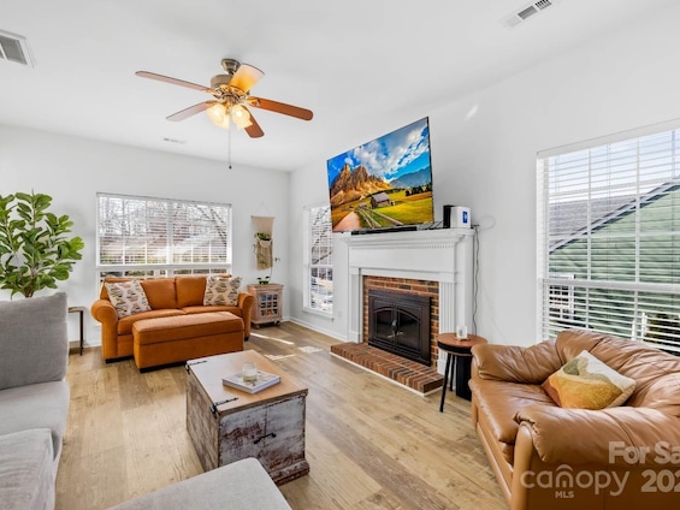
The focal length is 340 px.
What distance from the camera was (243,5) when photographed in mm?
2099

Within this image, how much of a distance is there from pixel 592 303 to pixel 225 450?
262 cm

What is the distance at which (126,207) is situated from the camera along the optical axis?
4920 millimetres

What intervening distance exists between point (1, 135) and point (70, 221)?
3.96ft

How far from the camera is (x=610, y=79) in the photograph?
2.32 metres

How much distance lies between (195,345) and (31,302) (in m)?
1.91

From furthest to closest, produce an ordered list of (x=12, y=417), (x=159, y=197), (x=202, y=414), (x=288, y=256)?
(x=288, y=256), (x=159, y=197), (x=202, y=414), (x=12, y=417)

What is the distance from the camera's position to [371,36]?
2.39m

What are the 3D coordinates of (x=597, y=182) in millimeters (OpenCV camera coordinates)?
(1867, -527, 2438)

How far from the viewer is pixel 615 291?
236 centimetres

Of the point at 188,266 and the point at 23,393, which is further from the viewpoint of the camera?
the point at 188,266

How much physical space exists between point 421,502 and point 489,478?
451 mm

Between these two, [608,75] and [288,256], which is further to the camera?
[288,256]

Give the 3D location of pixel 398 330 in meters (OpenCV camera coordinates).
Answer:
(0.68, 0.86, 3.89)

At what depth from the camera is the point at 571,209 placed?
8.46 feet

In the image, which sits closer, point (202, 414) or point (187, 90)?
point (202, 414)

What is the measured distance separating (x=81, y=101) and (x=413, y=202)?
3.45 metres

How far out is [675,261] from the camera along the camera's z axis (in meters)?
2.07

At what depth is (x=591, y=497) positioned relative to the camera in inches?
51.4

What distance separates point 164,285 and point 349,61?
375 centimetres

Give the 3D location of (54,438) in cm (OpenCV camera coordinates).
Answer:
(-131, 84, 161)

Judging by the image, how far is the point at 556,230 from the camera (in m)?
2.66

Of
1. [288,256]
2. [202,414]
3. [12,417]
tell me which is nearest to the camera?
[12,417]
